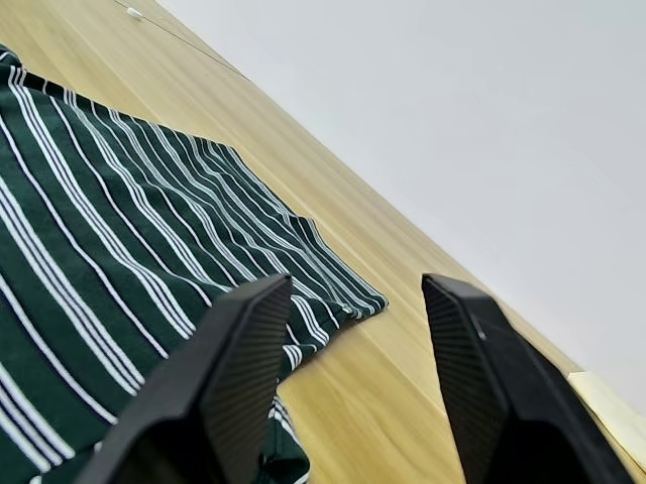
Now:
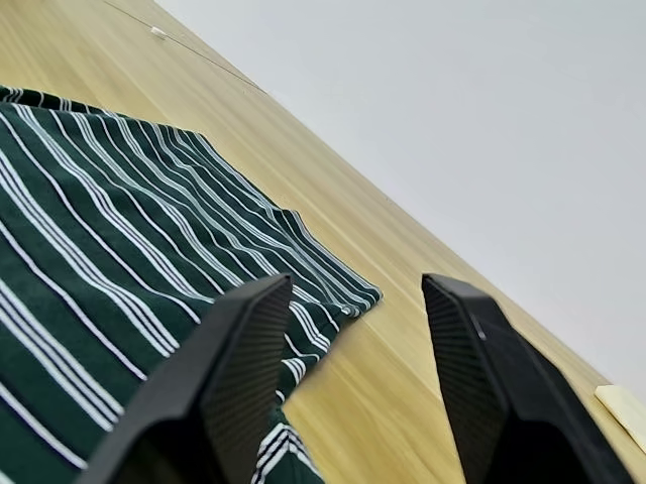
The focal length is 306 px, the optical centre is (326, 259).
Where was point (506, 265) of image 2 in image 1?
[485, 257]
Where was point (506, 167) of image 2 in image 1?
[486, 161]
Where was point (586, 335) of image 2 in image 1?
[561, 326]
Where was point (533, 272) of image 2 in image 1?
[510, 264]
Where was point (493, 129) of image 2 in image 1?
[474, 122]
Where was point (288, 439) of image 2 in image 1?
hidden
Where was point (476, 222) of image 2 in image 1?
[457, 215]
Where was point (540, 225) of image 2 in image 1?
[518, 218]
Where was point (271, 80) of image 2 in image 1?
[255, 67]
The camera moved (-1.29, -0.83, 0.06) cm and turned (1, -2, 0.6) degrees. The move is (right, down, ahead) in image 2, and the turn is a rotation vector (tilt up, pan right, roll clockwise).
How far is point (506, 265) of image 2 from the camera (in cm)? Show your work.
In image 1: (485, 257)
Lens distortion: small
With the camera's turn undone = (485, 257) rotated by (-1, 2, -0.6) degrees = (499, 261)
Disparity in x = 499 − 506 = -7 px, too small to triangulate
Depth by eye ≈ 57.6 cm
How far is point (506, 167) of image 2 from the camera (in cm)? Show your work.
In image 1: (486, 161)
Lens distortion: small
With the camera's turn undone = (486, 161) rotated by (-1, 2, -0.6) degrees = (498, 163)
Disparity in x = 498 − 506 = -8 px, too small to triangulate
Depth by eye ≈ 55.1 cm
